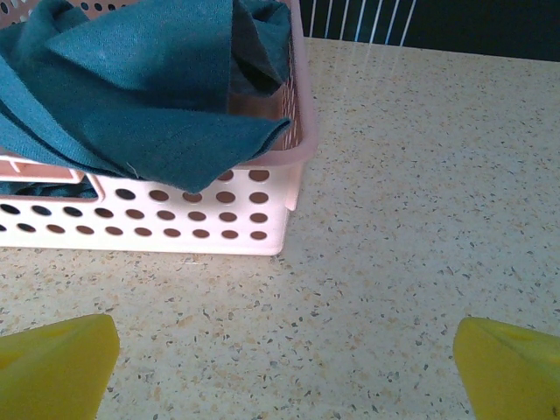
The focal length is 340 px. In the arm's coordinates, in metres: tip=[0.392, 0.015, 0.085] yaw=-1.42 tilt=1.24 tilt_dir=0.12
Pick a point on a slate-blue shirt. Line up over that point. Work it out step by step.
Slate-blue shirt: at (141, 97)
Spot straight below the gripper: (271, 406)
Error right in the image ≈ -0.055 m
Error up in the image ≈ 0.073 m
Image right, in the arm's axes = (cos(yaw), sin(yaw)) = (cos(-1.42), sin(-1.42)) = (0.150, -0.989)
Image up, in the arm's axes = (-sin(yaw), cos(yaw)) = (0.989, 0.150)
Move = error right · image right + error up · image up = -0.055 · (0.150, -0.989) + 0.073 · (0.989, 0.150) = (0.064, 0.065) m
Target = tip + move = (0.392, 0.015) + (0.064, 0.065) = (0.456, 0.080) m
Distance to move = √(0.064² + 0.065²) = 0.091 m
Lined up before the move (within 0.02 m)? 0.091 ≥ 0.02, so no
